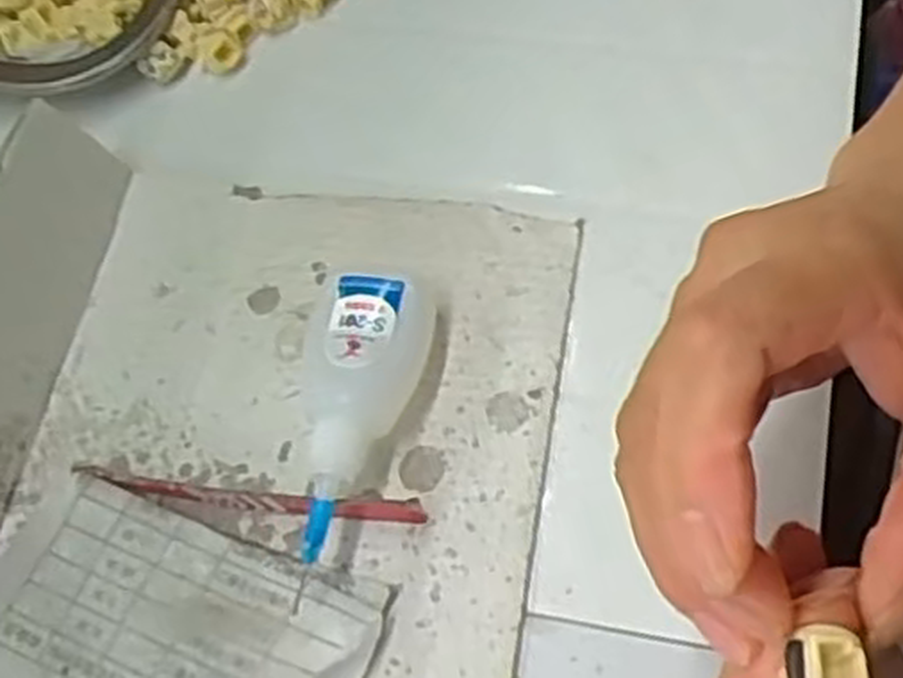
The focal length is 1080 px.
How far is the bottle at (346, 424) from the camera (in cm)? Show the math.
Edges: (399, 272), (303, 564)
Physical span across the line of sight ≈ 8.8 cm
Span in the image = √((399 - 303)² + (564 - 272)²) = 307 px
Depth = focal length × physical span / span in the image = 1080 × 8.8 / 307 = 31.0 cm
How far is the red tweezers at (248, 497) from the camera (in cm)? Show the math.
Edges: (72, 471), (423, 506)
Physical span across the line of sight ≈ 10.1 cm
Span in the image = √((423 - 72)² + (506 - 471)²) = 353 px
Depth = focal length × physical span / span in the image = 1080 × 10.1 / 353 = 30.9 cm
